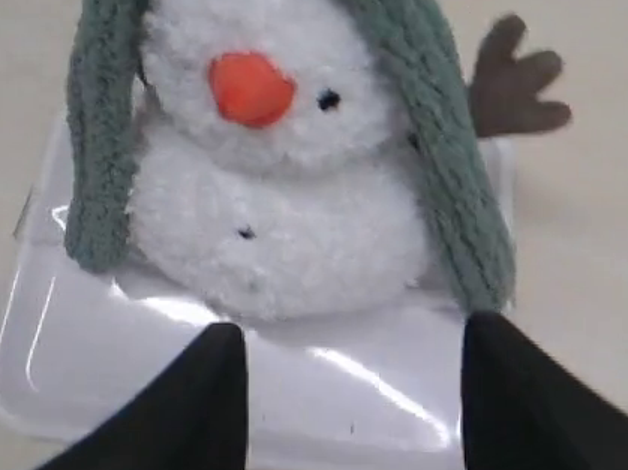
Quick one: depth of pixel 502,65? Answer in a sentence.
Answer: It's roughly 0.287 m from the lens.
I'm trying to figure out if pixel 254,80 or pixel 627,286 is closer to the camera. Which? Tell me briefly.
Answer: Pixel 254,80.
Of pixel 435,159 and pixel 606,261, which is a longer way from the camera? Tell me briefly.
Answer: Pixel 606,261.
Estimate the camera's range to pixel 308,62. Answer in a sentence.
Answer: I'd estimate 0.246 m.
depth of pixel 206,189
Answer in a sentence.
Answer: I'd estimate 0.303 m.
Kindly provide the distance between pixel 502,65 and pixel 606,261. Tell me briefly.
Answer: About 0.153 m, straight-line.
